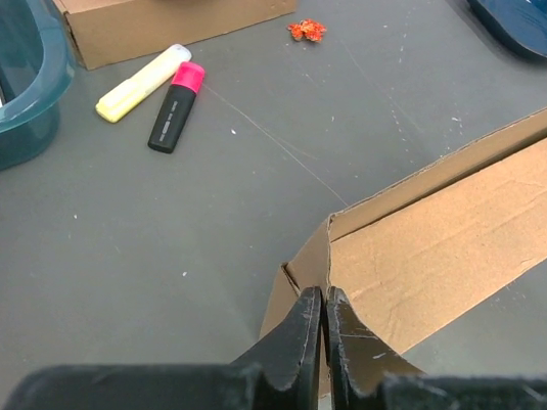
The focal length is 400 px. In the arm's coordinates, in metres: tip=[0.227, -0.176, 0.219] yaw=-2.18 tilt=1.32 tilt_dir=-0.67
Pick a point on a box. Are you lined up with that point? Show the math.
Box: at (110, 31)
Going straight down, the gripper lands at: (324, 297)
Gap right in the picture ≈ -0.178 m
Gap up in the picture ≈ 0.305 m
Picture right, in the arm's axes = (cos(yaw), sin(yaw)) = (cos(-2.18), sin(-2.18)) = (-0.572, -0.820)
Picture up, in the arm's axes = (-sin(yaw), cos(yaw)) = (0.820, -0.572)
Move = gap right × picture right + gap up × picture up = -0.178 × (-0.572, -0.820) + 0.305 × (0.820, -0.572) = (0.352, -0.028) m
Target = tip + move = (0.227, -0.176) + (0.352, -0.028) = (0.579, -0.204) m
Length of the move = √(0.352² + (-0.028)²) = 0.353 m
Lined up (within 0.02 m)? 0.353 ≥ 0.02, so no
